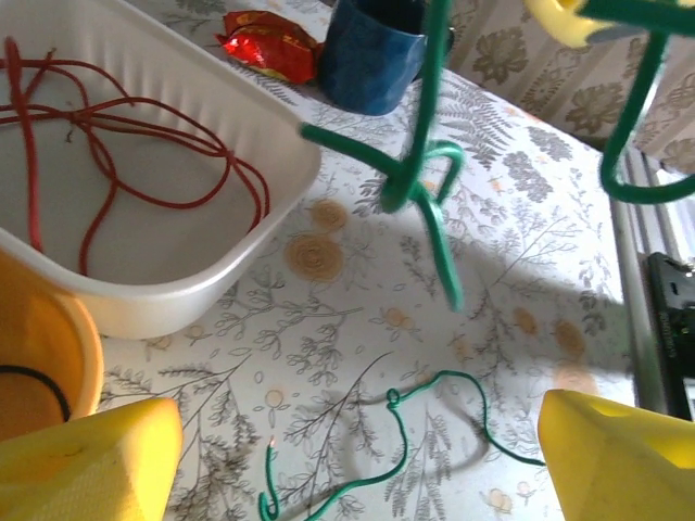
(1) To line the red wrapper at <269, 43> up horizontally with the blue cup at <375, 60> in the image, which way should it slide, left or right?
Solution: Right.
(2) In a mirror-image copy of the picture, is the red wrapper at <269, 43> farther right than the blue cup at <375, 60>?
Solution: Yes.
